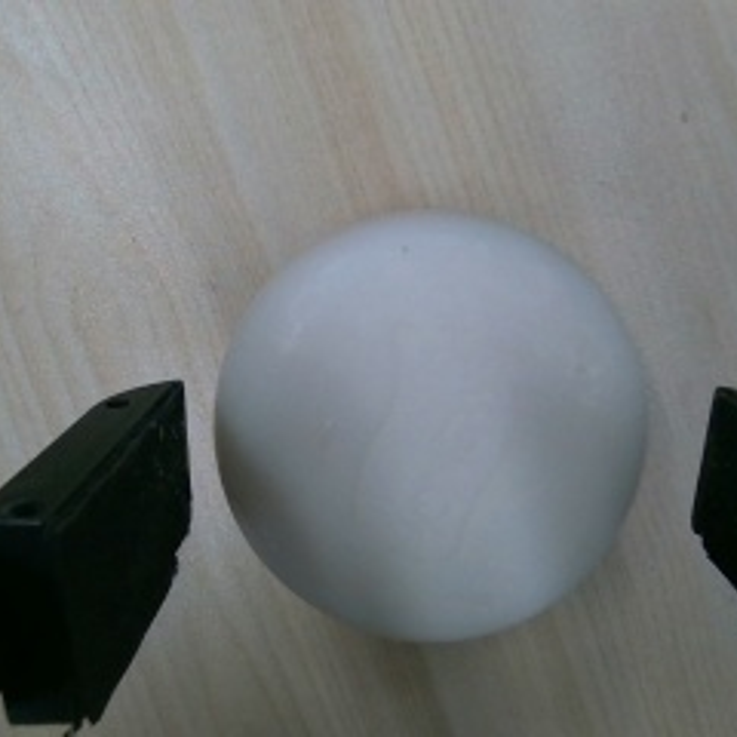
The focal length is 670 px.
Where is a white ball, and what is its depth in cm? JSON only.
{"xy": [434, 422], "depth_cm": 9.6}
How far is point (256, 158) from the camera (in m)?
0.126
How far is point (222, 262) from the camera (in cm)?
12.9
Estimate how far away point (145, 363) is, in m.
0.131
